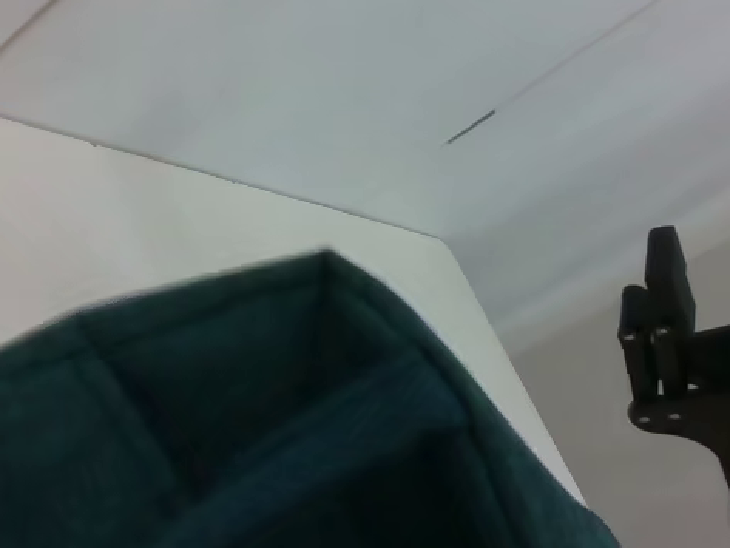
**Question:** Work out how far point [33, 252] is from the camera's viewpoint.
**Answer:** That's 435 mm.

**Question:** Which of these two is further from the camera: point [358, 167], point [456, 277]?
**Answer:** Probably point [456, 277].

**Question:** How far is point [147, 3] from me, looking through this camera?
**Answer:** It's about 421 mm away.

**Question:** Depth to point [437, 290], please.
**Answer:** Somewhere near 861 mm.

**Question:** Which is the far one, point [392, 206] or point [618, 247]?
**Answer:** Point [618, 247] is further.

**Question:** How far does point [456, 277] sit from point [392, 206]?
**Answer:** approx 157 mm

